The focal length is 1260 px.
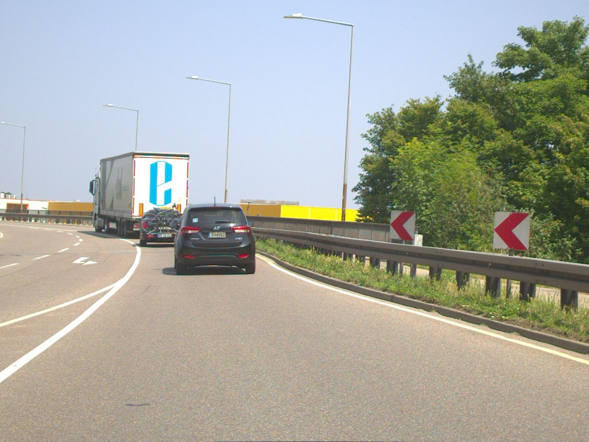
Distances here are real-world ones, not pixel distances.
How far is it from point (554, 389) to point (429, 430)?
7.87 ft

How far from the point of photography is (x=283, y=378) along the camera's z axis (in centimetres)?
1115

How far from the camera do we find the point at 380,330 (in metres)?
15.5

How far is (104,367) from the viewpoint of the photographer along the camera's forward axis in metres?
11.9

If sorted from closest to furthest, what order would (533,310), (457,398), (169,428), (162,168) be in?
(169,428) < (457,398) < (533,310) < (162,168)

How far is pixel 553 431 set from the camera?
28.5 feet

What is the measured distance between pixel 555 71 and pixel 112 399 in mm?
38084

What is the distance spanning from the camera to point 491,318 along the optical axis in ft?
52.6

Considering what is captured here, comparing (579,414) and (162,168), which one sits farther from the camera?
(162,168)

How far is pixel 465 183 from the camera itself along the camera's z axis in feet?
107

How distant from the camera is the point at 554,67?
47.2 m

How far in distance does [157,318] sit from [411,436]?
916cm

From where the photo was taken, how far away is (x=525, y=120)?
43824 millimetres

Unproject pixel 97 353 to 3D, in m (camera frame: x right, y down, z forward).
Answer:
(-2.04, 1.36, 13.11)

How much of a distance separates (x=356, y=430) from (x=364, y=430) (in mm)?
89

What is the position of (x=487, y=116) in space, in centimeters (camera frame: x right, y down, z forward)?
(661, -355, 4301)

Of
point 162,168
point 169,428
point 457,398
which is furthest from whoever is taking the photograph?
point 162,168

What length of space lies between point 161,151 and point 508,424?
49297mm

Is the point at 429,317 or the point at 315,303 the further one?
the point at 315,303

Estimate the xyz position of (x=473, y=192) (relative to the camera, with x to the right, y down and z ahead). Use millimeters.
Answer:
(4631, -742, 32613)

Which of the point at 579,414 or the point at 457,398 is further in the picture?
the point at 457,398

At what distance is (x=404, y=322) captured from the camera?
16716 mm

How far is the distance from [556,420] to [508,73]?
41.0 metres
